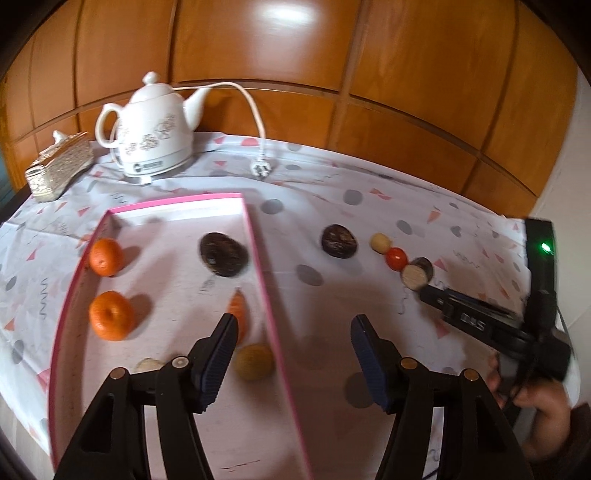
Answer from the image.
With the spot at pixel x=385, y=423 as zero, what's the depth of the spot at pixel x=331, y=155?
About 306 millimetres.

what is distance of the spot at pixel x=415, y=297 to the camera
About 237 millimetres.

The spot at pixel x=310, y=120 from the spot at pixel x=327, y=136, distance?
About 50 millimetres.

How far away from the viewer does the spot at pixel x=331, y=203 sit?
About 333 millimetres.

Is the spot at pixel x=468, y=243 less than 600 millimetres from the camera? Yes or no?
Yes.

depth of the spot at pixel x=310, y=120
About 412 millimetres.

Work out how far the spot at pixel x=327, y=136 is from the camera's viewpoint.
About 434 millimetres.

